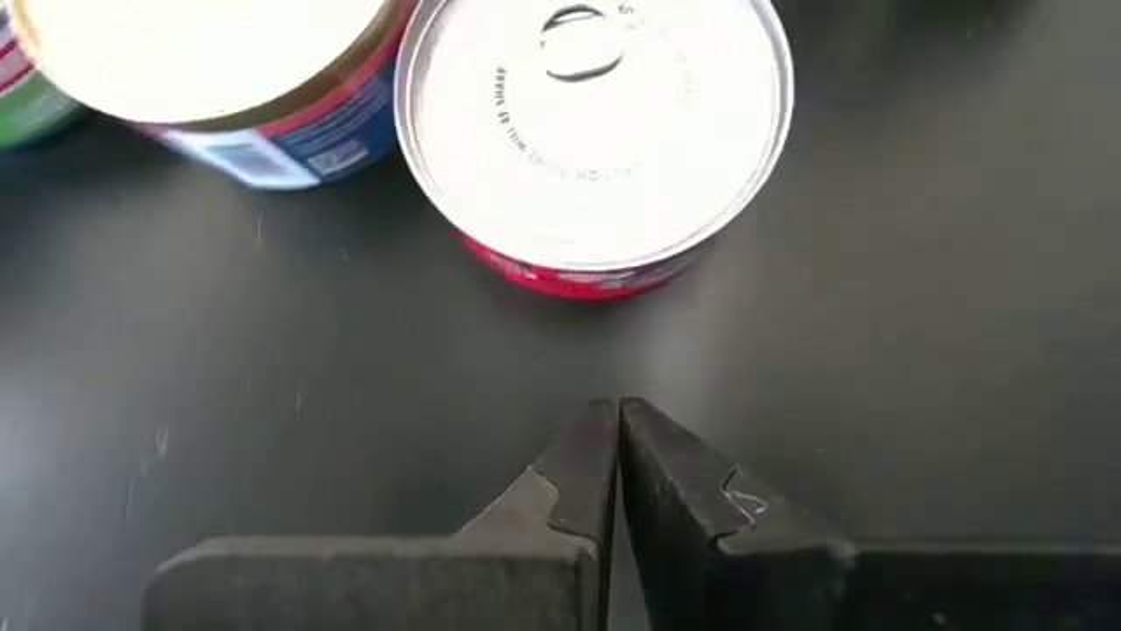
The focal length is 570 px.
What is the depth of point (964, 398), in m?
0.138
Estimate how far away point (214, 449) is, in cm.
14.0
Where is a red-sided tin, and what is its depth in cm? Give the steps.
Pixel: (592, 142)
Edge pixels: (403, 148), (782, 148)
Apparent size = 782 − 403 = 379 px
True size ≈ 7.0 cm
Depth = focal length × true size ÷ apparent size = 570 × 7.0 ÷ 379 = 10.5 cm
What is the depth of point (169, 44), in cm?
11.0
